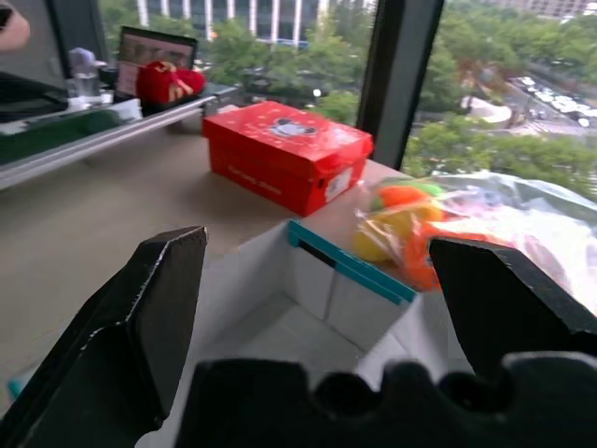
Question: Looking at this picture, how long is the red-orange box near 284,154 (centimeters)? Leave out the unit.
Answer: 25.2

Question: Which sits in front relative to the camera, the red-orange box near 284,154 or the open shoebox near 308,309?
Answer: open shoebox

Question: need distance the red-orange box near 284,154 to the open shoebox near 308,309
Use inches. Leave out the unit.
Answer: 8.9

